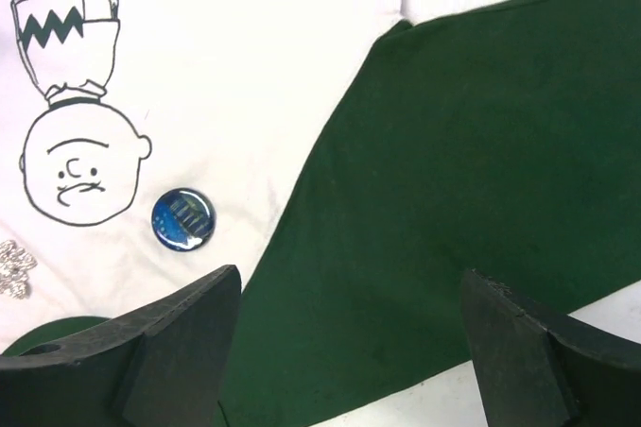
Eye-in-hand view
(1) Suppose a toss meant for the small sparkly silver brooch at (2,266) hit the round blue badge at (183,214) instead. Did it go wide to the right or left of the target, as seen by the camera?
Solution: right
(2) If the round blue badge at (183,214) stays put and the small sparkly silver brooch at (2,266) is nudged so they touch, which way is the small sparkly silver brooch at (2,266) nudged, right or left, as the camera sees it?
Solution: right
